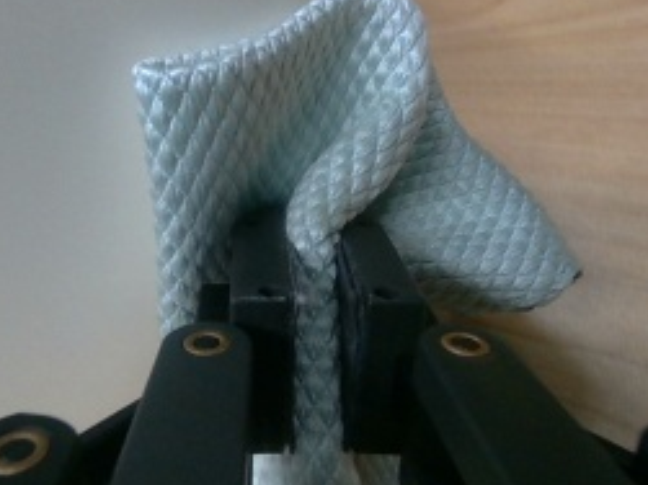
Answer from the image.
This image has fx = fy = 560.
A string stretched from the point at [365, 184] to the point at [272, 406] would measure 0.04 metres.
The distance between the lens and the point at [435, 78] is 0.10 metres.
Looking through the camera, the point at [251, 150] is about 0.09 metres away.
Weighing the point at [272, 406] against the point at [468, 166] for camera distance, the nearer is the point at [272, 406].
